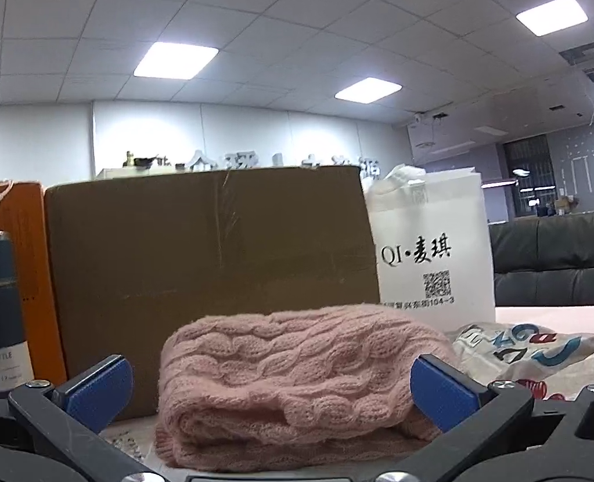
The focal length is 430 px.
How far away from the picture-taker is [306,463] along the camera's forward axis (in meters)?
0.247

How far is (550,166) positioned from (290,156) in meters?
4.255

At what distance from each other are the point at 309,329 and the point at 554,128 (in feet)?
24.060

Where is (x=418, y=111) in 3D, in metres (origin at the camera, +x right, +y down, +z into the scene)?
(1.710, -1.802, 5.704)

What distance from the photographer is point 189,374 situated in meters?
0.261

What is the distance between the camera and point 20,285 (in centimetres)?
39.1

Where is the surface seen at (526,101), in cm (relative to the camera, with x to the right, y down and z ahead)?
(318.9, -193.2, 518.5)

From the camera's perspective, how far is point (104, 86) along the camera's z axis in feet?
11.571

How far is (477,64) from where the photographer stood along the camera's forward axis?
408.2 cm

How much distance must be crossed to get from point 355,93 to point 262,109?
1094 millimetres

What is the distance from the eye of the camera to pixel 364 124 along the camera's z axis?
228.35 inches

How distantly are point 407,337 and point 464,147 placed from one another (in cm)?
660.4

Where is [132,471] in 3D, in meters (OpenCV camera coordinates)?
(-0.026, 0.037, 0.058)

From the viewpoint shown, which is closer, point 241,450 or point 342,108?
point 241,450

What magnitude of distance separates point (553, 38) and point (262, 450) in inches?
180.46

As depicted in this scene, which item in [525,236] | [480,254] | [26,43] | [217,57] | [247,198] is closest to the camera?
[247,198]

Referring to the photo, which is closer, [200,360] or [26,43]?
[200,360]

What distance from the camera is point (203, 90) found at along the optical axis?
4104 mm

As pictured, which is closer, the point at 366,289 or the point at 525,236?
the point at 366,289

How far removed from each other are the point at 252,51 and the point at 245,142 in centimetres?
135.5

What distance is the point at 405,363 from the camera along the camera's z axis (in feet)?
0.901

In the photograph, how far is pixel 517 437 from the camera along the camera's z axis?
0.253ft

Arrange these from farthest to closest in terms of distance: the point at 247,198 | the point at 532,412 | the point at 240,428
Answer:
the point at 247,198, the point at 240,428, the point at 532,412
